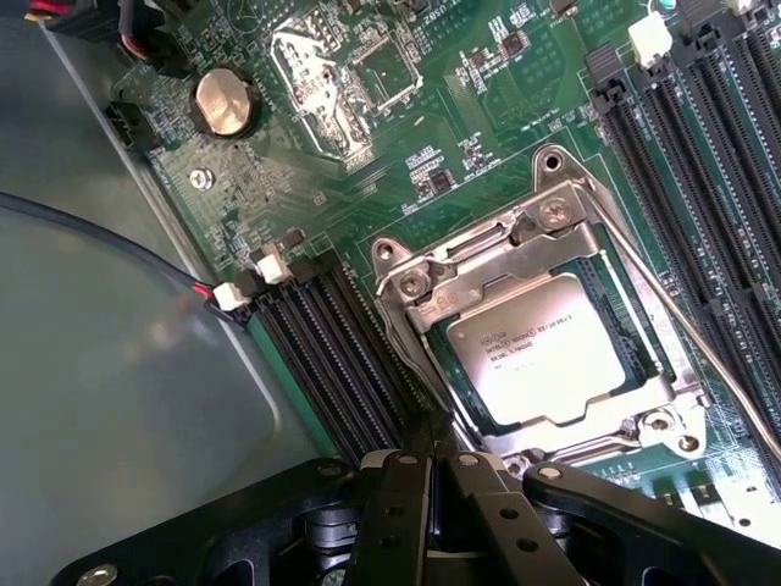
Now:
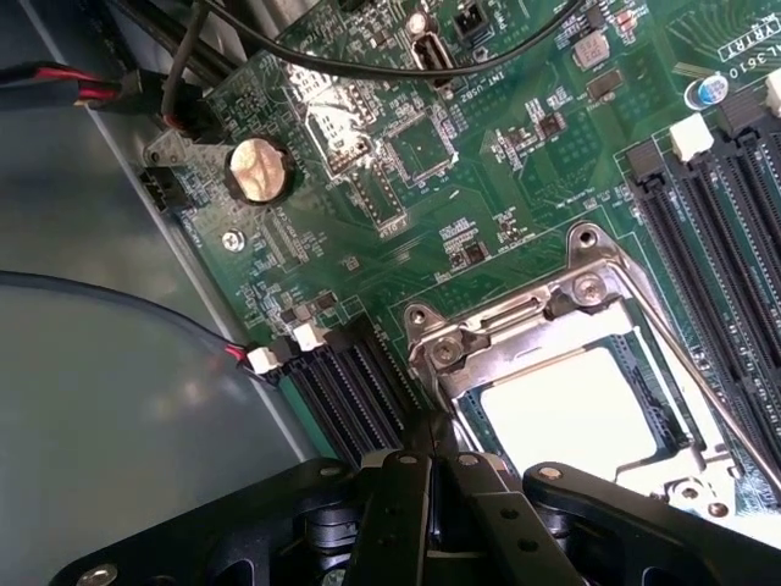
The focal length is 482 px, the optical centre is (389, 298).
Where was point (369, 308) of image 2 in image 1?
[337, 244]
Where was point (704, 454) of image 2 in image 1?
[674, 386]
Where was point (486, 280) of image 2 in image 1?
[452, 210]
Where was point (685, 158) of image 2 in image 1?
[645, 62]
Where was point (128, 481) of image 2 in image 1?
[82, 400]
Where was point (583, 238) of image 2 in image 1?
[549, 163]
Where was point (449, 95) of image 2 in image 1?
[412, 17]
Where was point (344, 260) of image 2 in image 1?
[312, 195]
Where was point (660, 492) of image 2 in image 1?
[630, 426]
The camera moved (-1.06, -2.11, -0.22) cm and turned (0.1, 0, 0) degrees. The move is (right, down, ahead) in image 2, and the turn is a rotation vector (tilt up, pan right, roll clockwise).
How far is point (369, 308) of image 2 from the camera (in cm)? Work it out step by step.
In image 1: (337, 244)
Lens distortion: small
With the camera's turn undone = (337, 244) rotated by (-0.1, 0, 0) degrees = (337, 245)
Shift in y = 245 - 308 = -63 px
Pixels from centre = 245 - 298 = -53 px
Depth = (focal length * move down - pixels from centre * move ahead) / shift = (482 * (-2.11) - (-53) * (-0.22)) / (-63) = (-1017.02 - 11.66) / (-63) = -1028.68 / (-63) = 16.3 cm
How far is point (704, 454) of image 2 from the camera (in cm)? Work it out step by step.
In image 1: (674, 386)
Lens distortion: small
With the camera's turn undone = (674, 386) rotated by (-0.1, 0, 0) degrees = (674, 387)
Shift in y = 387 - 454 = -67 px
Pixels from centre = 387 - 298 = 89 px
Depth = (focal length * move down - pixels from centre * move ahead) / shift = (482 * (-2.11) - 89 * (-0.22)) / (-67) = (-1017.02 - (-19.58)) / (-67) = -997.44 / (-67) = 14.9 cm
